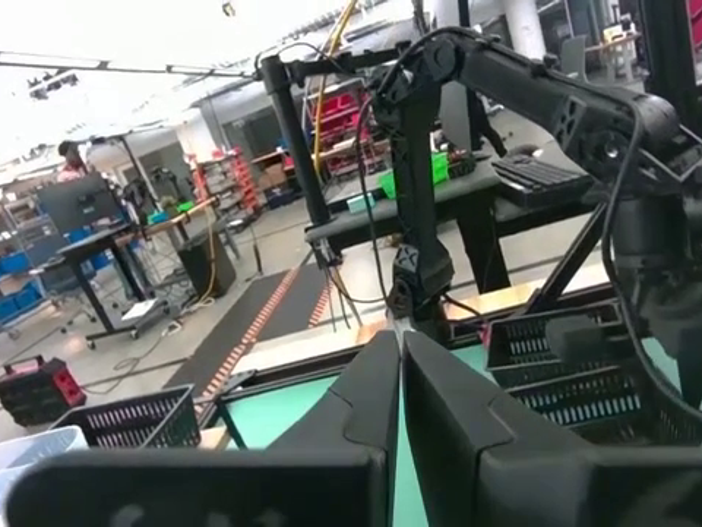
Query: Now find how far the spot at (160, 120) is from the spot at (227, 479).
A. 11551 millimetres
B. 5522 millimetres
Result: B. 5522 millimetres
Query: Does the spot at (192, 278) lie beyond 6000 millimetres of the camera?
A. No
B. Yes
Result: A. No
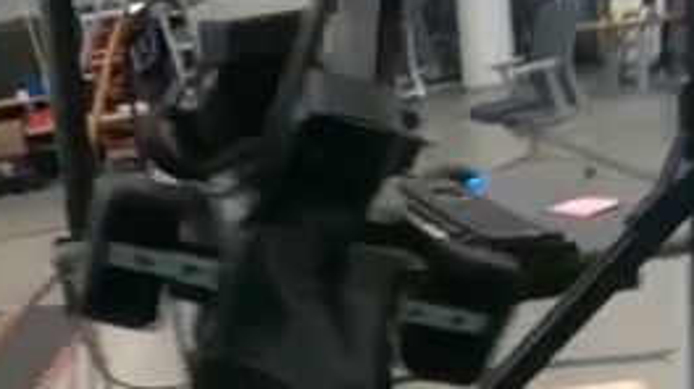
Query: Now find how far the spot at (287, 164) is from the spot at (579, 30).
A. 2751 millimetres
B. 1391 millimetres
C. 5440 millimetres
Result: C. 5440 millimetres
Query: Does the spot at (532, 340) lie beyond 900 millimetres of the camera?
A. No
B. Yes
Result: A. No
